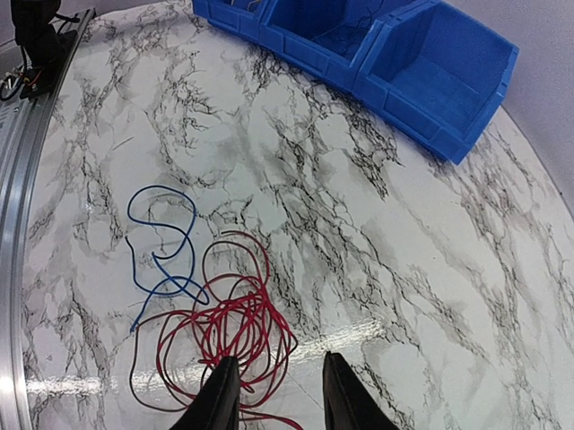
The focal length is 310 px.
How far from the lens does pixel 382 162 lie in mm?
327

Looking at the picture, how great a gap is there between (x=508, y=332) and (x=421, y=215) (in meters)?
0.159

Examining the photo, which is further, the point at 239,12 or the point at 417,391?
the point at 239,12

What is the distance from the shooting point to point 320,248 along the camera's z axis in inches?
10.79

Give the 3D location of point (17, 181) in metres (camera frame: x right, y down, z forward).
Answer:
(-0.326, -0.039, 0.287)

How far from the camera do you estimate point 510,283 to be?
26.6 cm

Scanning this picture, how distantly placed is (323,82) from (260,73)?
0.280 feet

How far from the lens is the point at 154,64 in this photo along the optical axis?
393mm

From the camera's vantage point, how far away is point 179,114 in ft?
1.127

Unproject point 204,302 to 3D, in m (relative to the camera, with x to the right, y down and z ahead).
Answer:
(-0.062, 0.074, 0.243)

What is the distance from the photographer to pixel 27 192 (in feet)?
0.924

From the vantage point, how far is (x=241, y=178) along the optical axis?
30.4 cm

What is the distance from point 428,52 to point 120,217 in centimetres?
51.5

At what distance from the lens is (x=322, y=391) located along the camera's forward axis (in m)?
0.215

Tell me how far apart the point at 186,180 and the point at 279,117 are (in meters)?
0.131

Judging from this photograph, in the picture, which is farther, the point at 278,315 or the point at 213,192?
the point at 213,192

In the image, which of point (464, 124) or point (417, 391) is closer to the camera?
point (417, 391)
